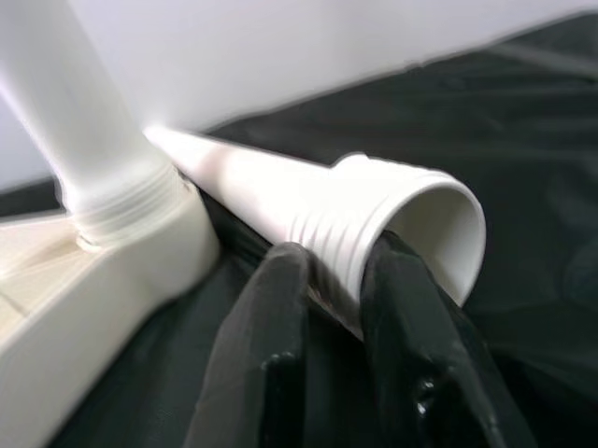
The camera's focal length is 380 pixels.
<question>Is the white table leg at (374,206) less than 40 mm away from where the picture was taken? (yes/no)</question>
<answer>No.</answer>
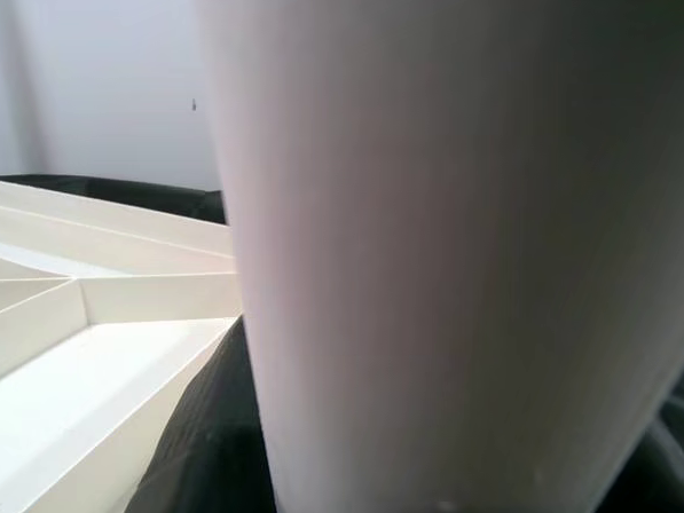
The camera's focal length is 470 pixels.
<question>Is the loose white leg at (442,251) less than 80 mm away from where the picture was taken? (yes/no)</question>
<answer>Yes.</answer>
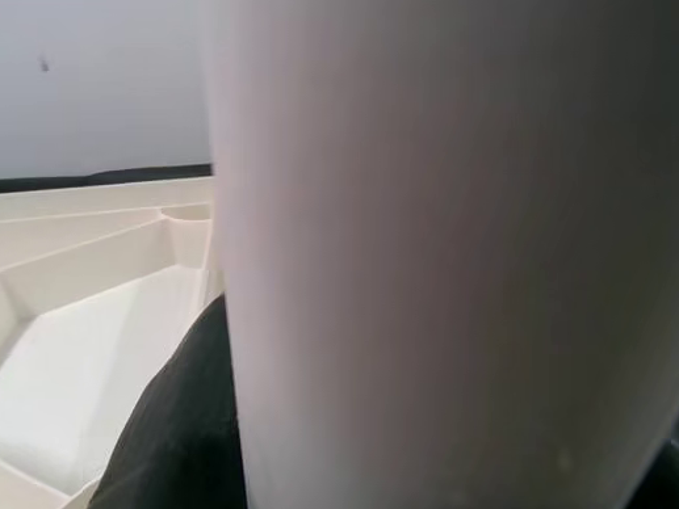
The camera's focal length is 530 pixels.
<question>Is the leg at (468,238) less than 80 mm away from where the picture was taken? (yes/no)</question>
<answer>Yes.</answer>
